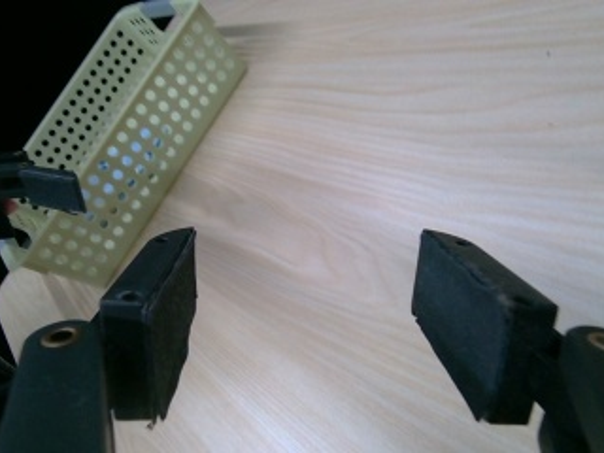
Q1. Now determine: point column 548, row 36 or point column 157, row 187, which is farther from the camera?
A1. point column 157, row 187

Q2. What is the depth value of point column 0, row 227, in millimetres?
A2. 258

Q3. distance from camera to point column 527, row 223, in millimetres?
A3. 205

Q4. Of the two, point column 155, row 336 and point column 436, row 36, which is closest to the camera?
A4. point column 155, row 336

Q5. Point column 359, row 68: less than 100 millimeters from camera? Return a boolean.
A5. False

